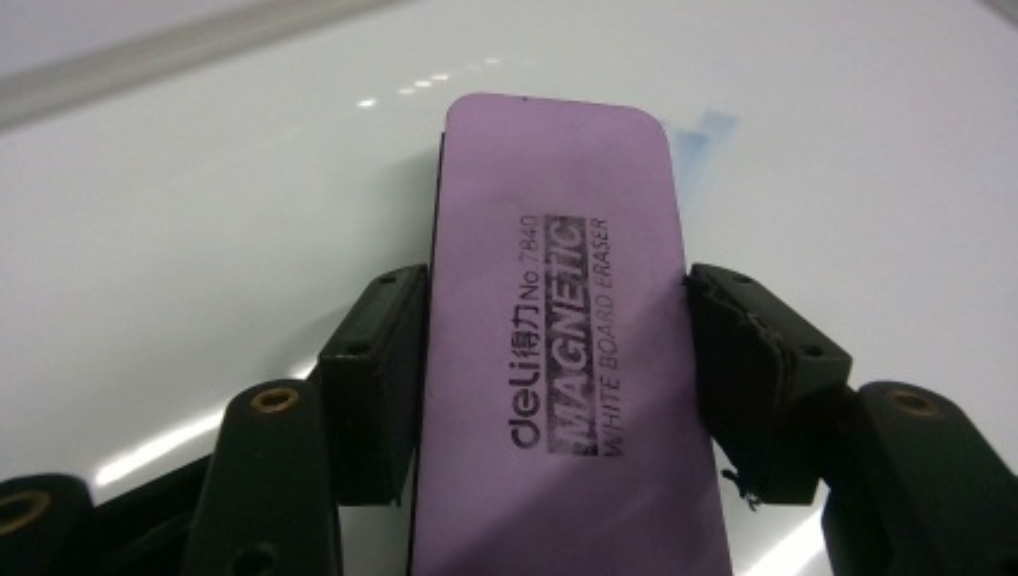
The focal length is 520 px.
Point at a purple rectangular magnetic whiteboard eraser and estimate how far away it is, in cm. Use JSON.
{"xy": [567, 476], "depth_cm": 7.7}
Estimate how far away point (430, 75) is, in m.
0.16
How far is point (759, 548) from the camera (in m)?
0.11
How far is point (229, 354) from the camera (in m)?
0.12
